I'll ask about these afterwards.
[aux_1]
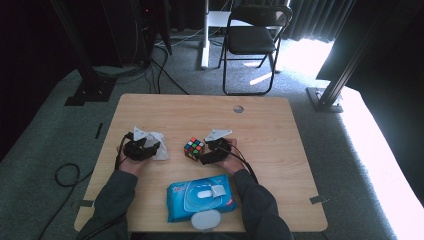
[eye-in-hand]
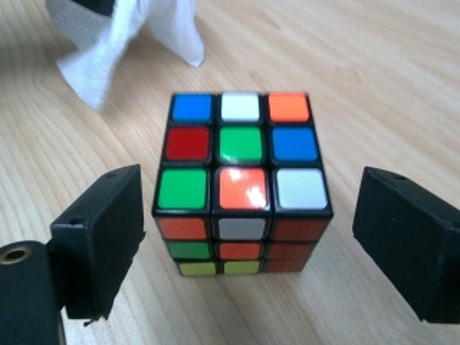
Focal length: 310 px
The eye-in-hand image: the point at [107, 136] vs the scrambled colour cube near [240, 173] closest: the scrambled colour cube near [240, 173]
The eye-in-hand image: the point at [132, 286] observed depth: 5.3 inches
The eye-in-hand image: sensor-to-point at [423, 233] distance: 2.8 inches
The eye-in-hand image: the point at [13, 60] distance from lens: 9.3 inches
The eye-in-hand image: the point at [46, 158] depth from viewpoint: 7.0 inches
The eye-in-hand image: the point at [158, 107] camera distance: 8.0 inches
